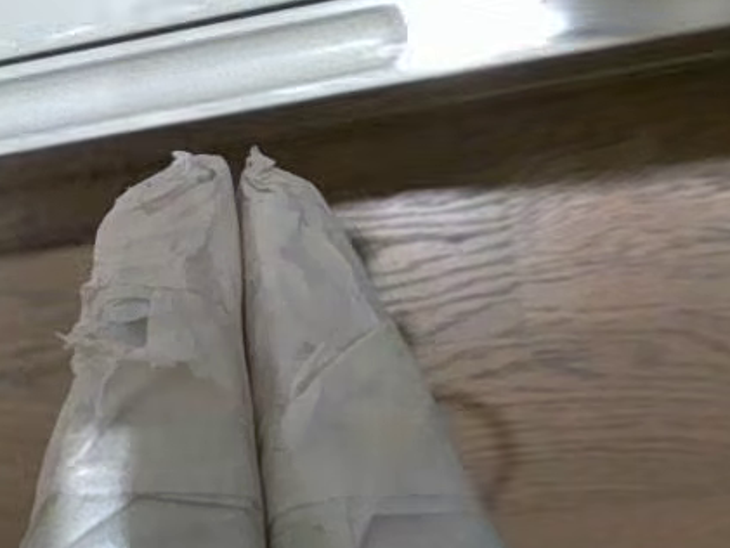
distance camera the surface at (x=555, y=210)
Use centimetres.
The surface at (x=555, y=210) sits about 83.7 centimetres away.
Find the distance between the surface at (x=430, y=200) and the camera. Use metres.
Somewhere near 0.838 metres.
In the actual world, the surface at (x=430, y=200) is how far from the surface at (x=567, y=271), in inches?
4.3 inches
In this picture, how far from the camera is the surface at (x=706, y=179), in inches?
Estimated at 32.8 inches.
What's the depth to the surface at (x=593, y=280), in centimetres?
Its depth is about 84.1 centimetres.
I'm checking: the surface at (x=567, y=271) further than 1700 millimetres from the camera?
No.
